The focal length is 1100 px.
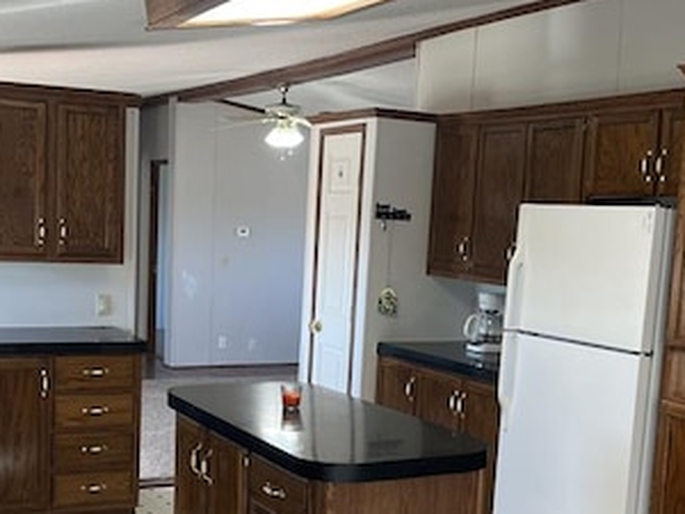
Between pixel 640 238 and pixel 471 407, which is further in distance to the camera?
pixel 471 407

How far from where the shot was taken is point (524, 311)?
444 centimetres

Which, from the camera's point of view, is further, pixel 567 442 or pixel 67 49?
pixel 67 49

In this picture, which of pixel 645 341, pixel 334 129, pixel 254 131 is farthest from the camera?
pixel 254 131

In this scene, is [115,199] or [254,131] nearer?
[115,199]

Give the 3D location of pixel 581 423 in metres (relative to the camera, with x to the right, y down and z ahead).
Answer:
(0.90, 0.63, 4.14)

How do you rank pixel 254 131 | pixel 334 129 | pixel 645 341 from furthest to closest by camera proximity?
pixel 254 131 → pixel 334 129 → pixel 645 341

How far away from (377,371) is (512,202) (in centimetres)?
112

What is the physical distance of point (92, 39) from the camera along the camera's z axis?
17.9 ft

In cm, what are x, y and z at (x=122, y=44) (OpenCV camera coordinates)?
(-113, -108, 577)

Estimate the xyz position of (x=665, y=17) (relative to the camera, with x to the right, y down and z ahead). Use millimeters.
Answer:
(1366, -1007, 4808)

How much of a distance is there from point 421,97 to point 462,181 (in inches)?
37.8

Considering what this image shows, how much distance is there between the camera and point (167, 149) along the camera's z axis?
404 inches

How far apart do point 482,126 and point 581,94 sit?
51 centimetres

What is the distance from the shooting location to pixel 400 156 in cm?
570

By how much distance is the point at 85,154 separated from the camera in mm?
5552

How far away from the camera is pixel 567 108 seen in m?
4.99

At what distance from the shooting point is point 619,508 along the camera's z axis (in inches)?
156

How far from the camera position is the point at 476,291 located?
19.6 ft

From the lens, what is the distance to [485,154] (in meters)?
5.49

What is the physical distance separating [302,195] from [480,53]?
4.81 metres

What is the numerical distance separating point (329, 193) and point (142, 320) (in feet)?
17.9

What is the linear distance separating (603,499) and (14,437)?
271 cm
